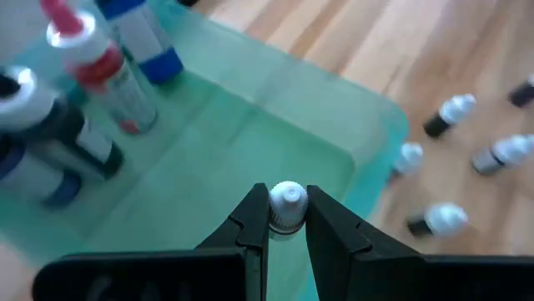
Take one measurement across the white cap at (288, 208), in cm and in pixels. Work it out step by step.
True span: about 1.8 cm
Endpoints: (288, 181), (288, 233)
Span in pixels = 233 - 181 = 52 px
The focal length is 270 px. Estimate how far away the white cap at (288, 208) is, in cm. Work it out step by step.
Distance from the camera = focal length * true span / span in pixels = 270 * 1.8 / 52 = 9.3 cm
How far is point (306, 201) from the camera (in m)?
0.095
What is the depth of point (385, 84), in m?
0.269
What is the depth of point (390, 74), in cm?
27.4
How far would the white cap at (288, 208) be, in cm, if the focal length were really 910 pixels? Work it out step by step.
Distance from the camera = focal length * true span / span in pixels = 910 * 1.8 / 52 = 31.5 cm
